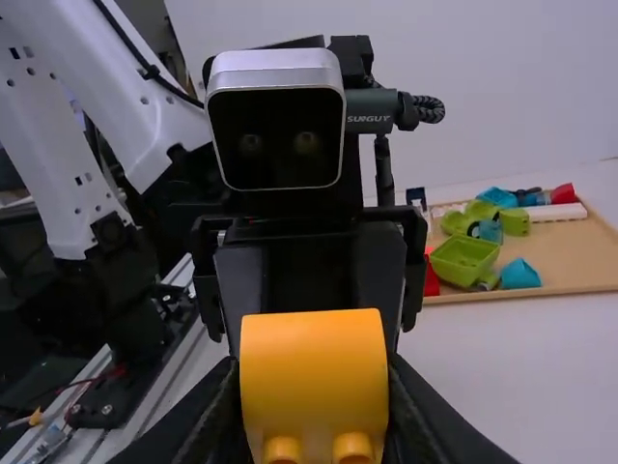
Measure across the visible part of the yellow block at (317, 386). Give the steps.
True size ≈ 3.2 cm
Endpoints: (240, 386), (387, 386)
Apparent size = 387 - 240 = 147 px
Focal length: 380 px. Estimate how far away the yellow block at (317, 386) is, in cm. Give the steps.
Distance = focal length * true size / apparent size = 380 * 3.2 / 147 = 8.3 cm
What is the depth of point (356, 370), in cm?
8.2
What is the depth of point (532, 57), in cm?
63.4
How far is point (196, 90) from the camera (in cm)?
76.4
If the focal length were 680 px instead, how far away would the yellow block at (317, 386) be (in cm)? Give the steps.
Distance = focal length * true size / apparent size = 680 * 3.2 / 147 = 14.8 cm
